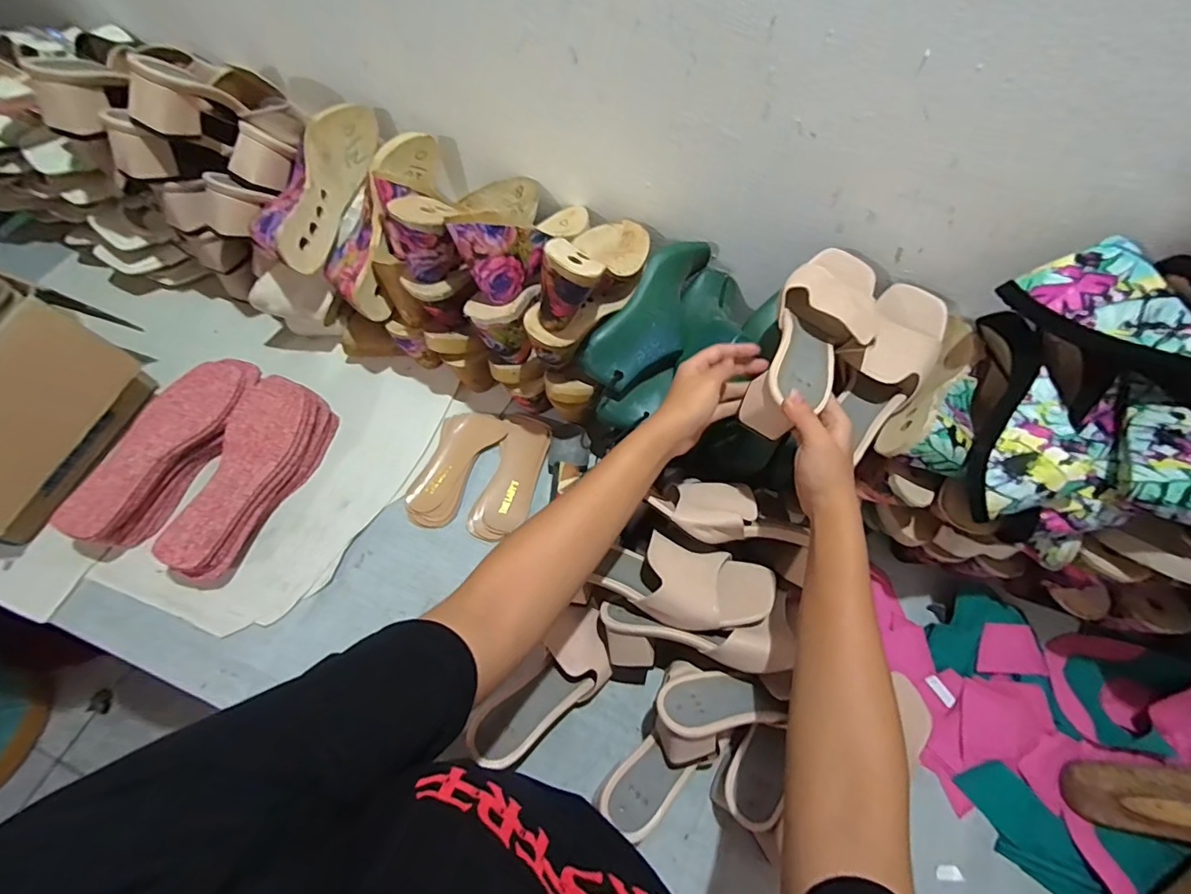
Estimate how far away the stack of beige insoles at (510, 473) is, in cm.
66.8
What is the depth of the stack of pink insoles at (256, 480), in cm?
61.6
